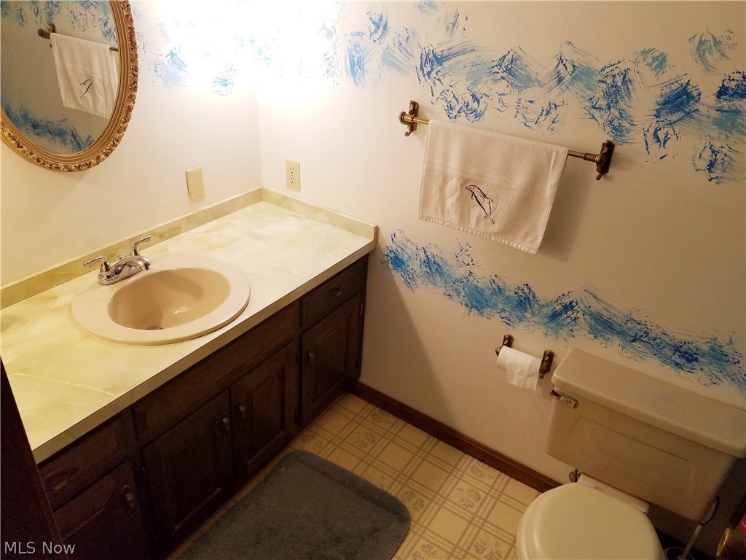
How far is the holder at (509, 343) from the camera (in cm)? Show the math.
Edge pixels: (502, 341), (551, 368)
True span ~ 18.7 cm
Span in the image = sqrt((551 - 502)**2 + (368 - 341)**2) = 56 px
Focal length ~ 560 px
Depth = focal length * true span / span in the image = 560 * 18.7 / 56 = 187.0 cm
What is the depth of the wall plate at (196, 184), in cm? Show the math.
Edge pixels: (193, 168), (197, 200)
True span ~ 11.7 cm
Span in the image = sqrt((197 - 193)**2 + (200 - 168)**2) = 32 px
Depth = focal length * true span / span in the image = 560 * 11.7 / 32 = 204.8 cm
